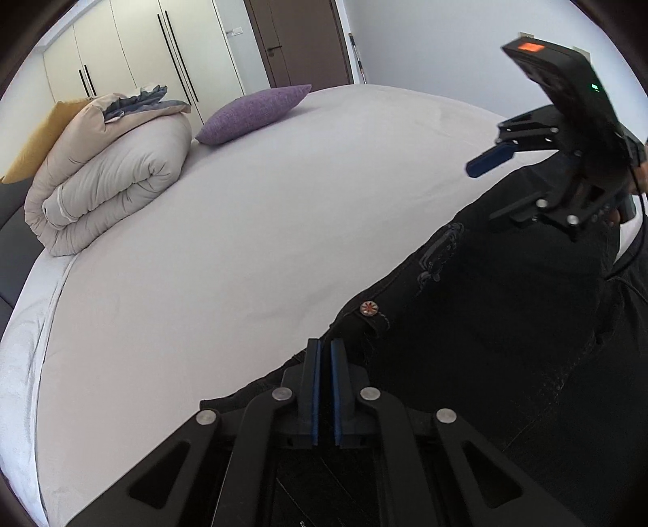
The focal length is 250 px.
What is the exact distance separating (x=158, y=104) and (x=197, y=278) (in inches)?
38.93

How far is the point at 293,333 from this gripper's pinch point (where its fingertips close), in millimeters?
123

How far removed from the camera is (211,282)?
1.049ft

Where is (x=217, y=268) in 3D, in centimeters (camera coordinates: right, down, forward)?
(-15.1, -1.6, 33.4)

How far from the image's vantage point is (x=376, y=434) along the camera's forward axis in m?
0.061

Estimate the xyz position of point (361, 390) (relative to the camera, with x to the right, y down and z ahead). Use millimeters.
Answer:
(12, 36, 76)

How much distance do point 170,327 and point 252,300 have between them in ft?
0.416

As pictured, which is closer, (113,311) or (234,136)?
(113,311)

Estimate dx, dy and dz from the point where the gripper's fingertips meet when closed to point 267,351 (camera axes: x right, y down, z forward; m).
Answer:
(-0.056, 0.038, 0.111)

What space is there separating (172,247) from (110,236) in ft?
1.389

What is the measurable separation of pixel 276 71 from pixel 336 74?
676 millimetres

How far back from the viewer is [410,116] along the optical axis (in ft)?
1.867

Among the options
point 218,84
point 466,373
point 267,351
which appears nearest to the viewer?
point 466,373

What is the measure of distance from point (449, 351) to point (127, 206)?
0.898 metres

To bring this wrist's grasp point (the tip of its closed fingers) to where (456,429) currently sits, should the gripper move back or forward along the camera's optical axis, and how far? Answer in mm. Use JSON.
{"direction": "back", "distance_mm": 76}

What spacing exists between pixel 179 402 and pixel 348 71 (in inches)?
119.14

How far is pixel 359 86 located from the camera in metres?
1.025

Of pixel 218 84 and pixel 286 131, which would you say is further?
pixel 218 84

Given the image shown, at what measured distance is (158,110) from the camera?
681 millimetres

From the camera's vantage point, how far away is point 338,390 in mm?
79

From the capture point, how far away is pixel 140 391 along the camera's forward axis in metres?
0.231

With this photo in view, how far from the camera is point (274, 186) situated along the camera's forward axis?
0.440 m

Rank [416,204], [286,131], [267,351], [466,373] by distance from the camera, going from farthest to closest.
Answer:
[286,131], [416,204], [267,351], [466,373]

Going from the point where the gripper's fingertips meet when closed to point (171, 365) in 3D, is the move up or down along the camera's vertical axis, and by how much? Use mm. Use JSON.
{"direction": "down", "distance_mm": 68}

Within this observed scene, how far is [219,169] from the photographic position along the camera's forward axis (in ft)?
1.899

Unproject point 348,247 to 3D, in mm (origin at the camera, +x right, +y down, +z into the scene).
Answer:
(31, -40, 304)

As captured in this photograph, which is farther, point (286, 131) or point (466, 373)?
point (286, 131)
